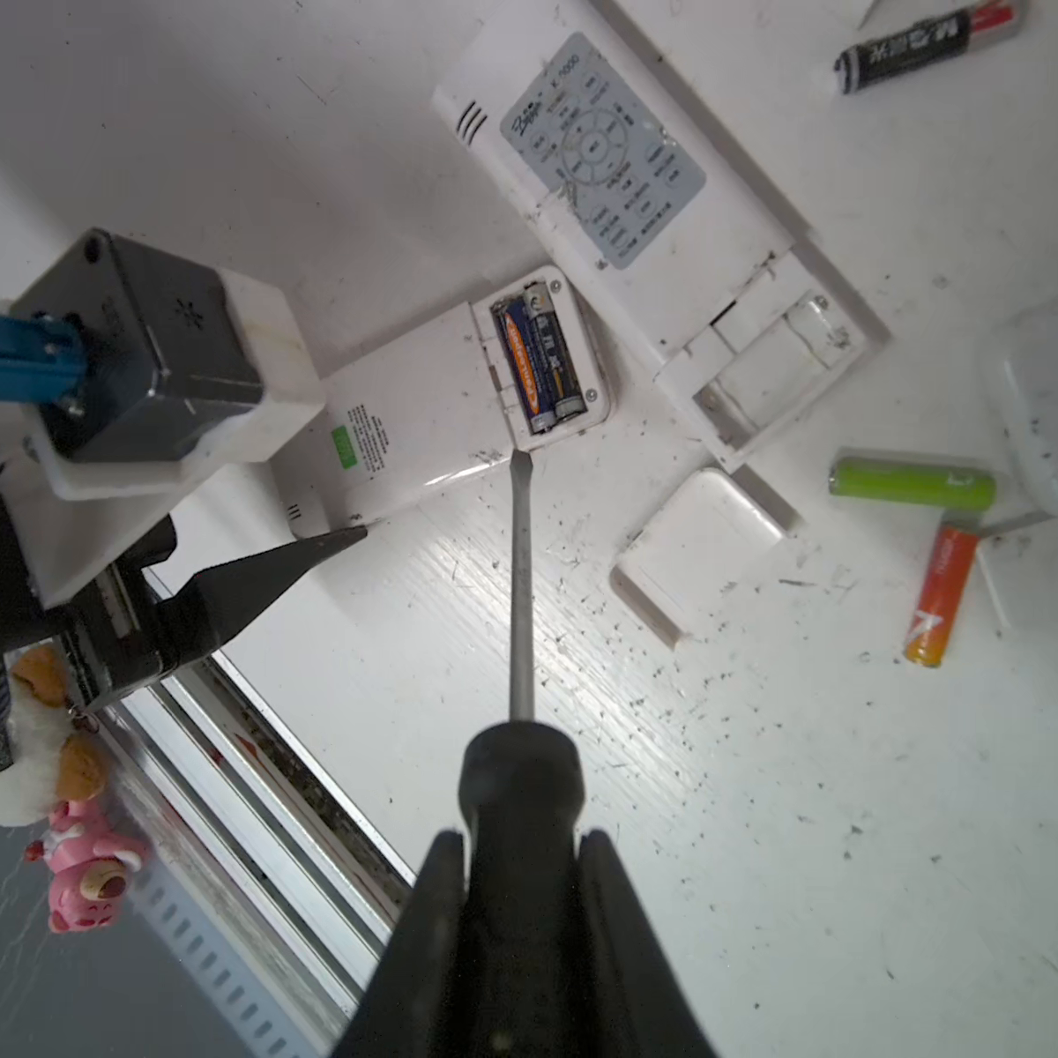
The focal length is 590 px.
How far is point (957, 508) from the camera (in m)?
0.179
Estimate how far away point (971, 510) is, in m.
0.183
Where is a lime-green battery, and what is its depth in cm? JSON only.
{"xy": [868, 479], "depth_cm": 18.4}
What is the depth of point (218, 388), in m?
0.118
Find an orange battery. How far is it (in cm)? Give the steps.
Position in the image: (957, 545)
Opposite edges: (920, 664), (960, 529)
Apparent span = sqrt((960 - 920)**2 + (664 - 529)**2) = 141 px
True span ~ 4.1 cm
Depth = focal length * true span / apparent span = 590 * 4.1 / 141 = 17.2 cm
